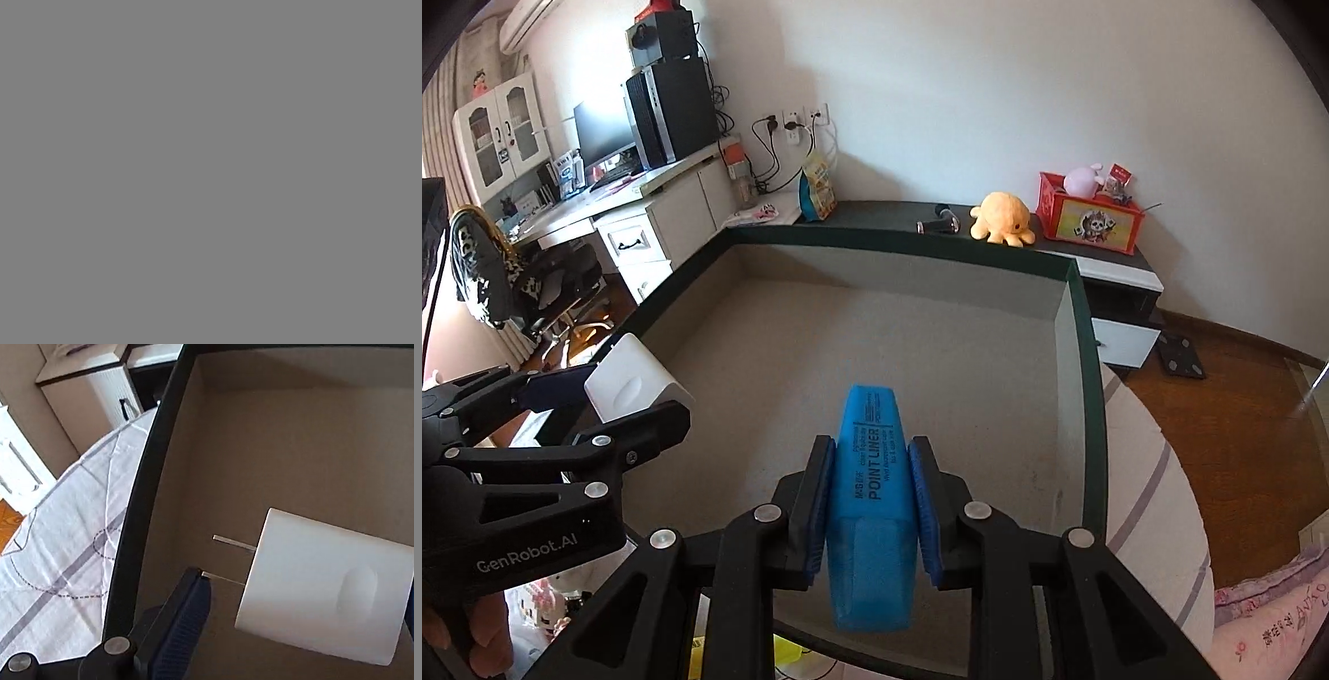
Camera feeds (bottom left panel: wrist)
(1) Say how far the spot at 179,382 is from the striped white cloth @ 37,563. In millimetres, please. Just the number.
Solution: 146
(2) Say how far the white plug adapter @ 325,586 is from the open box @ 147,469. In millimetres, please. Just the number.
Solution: 103
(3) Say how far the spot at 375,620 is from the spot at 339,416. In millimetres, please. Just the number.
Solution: 170
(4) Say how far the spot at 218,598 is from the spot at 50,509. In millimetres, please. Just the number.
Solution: 141
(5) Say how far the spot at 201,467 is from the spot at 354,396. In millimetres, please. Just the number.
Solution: 122
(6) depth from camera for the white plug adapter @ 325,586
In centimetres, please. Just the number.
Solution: 9.8
